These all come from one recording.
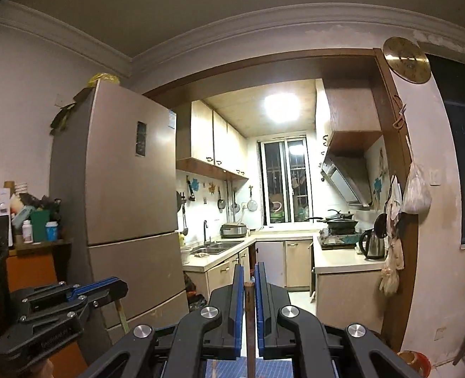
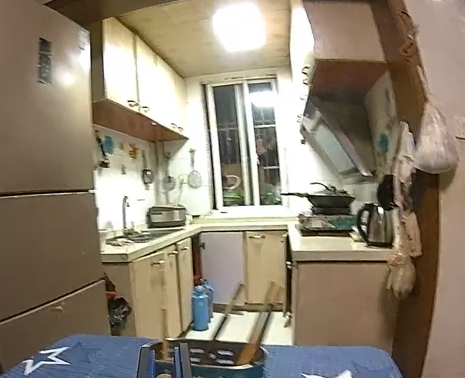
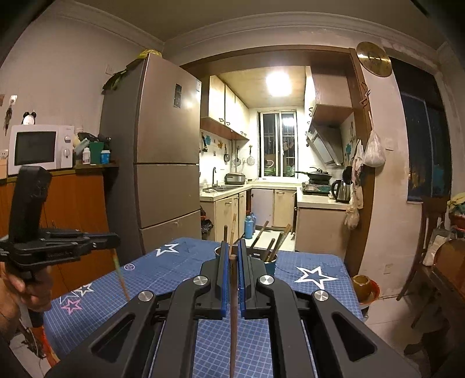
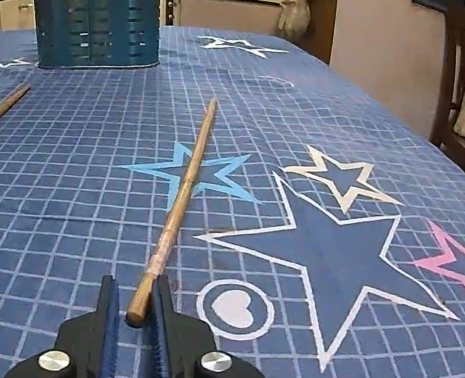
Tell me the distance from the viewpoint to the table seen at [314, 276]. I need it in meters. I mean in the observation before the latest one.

About 0.505 metres

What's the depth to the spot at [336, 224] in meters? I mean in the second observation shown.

About 2.011 metres

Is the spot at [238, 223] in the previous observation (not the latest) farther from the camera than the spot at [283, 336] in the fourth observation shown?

Yes

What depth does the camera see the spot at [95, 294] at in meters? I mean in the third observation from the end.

About 1.164 metres

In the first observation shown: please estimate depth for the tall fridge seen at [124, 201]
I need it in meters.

About 0.852 metres

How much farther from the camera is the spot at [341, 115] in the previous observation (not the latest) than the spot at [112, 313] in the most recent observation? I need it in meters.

1.295 metres

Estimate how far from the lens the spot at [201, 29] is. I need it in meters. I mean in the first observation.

About 1.337 metres

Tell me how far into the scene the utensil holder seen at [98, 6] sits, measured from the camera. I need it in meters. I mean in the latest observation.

About 0.359 metres

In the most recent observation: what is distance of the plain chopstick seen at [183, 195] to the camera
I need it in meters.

About 0.183 metres

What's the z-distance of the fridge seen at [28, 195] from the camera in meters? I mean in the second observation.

About 0.893 metres

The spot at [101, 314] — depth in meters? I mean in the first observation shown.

About 0.649 metres

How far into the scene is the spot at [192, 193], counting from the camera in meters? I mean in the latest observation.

About 0.192 metres

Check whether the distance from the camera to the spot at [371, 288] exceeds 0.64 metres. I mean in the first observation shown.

Yes

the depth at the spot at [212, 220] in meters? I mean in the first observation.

About 2.924 metres

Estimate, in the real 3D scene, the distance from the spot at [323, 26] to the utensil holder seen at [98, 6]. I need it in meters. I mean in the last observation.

About 1.172 metres

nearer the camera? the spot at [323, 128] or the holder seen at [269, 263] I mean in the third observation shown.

The holder seen at [269, 263]

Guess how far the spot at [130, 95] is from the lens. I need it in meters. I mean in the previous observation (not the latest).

About 0.814 metres

